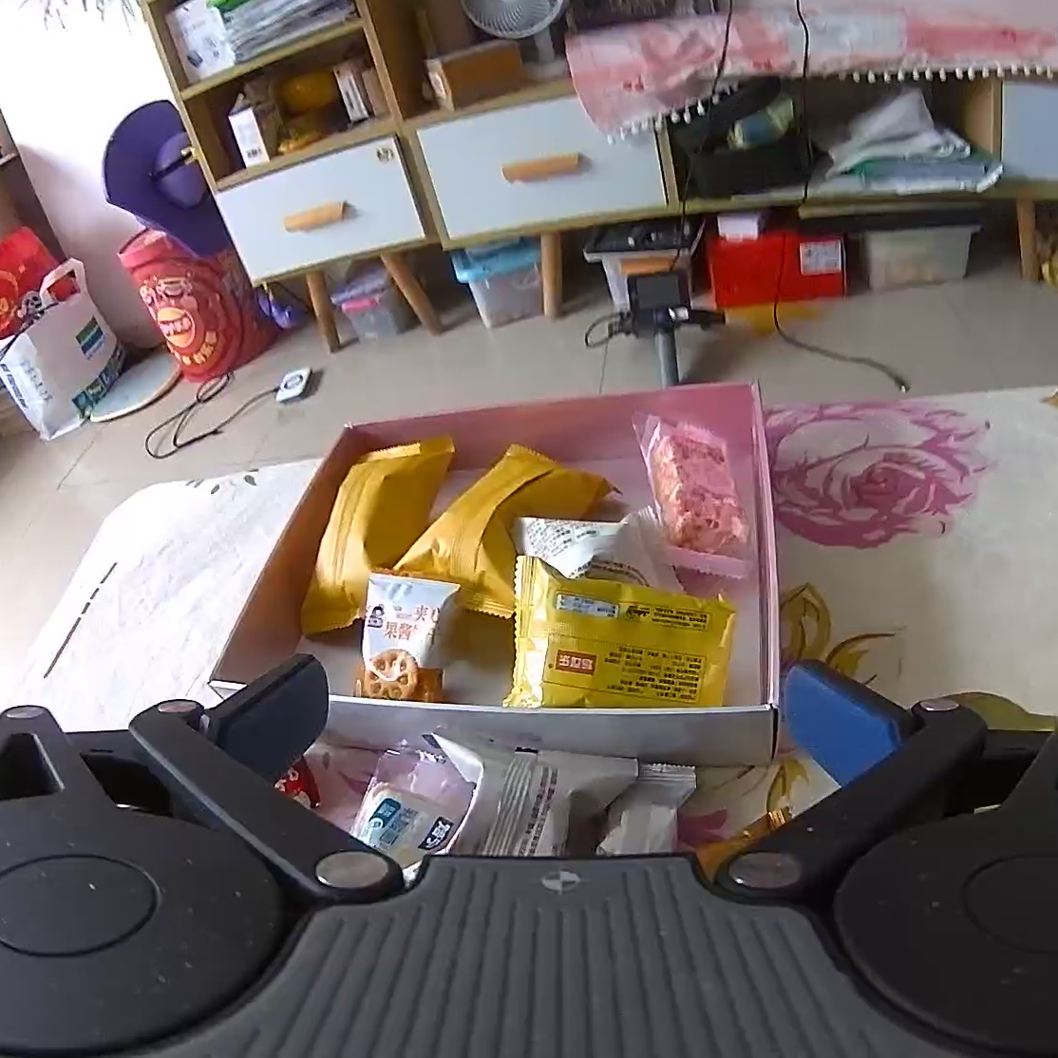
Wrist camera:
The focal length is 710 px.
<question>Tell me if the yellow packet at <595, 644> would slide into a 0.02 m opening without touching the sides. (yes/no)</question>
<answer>No</answer>
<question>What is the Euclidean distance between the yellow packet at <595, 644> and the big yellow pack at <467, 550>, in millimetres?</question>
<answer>The distance is about 88 mm.</answer>
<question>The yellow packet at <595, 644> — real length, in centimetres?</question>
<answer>I'd say 8.4 cm.</answer>
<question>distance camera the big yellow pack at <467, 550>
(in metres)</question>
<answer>Approximately 0.323 m.</answer>
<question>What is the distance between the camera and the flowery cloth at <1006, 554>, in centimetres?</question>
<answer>Looks like 30.3 cm.</answer>
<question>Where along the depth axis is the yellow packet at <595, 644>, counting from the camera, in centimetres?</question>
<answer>That's 26.4 cm.</answer>
